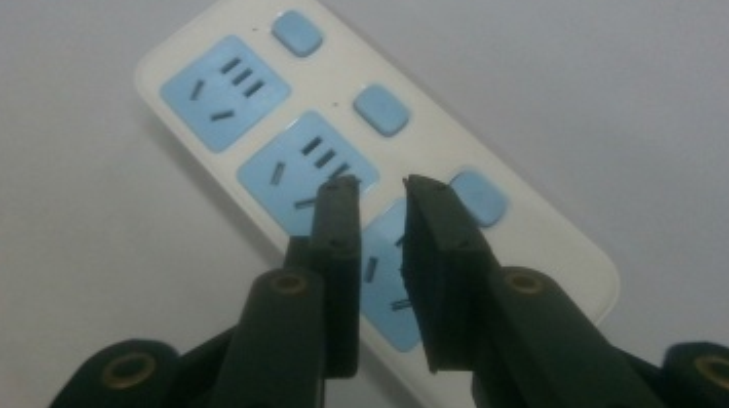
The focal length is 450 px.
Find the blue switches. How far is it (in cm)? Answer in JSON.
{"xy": [380, 109], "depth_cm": 14.7}
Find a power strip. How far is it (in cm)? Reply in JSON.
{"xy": [319, 142], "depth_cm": 14.6}
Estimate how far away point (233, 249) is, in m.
0.166
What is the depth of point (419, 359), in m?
0.125
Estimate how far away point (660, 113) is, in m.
0.179
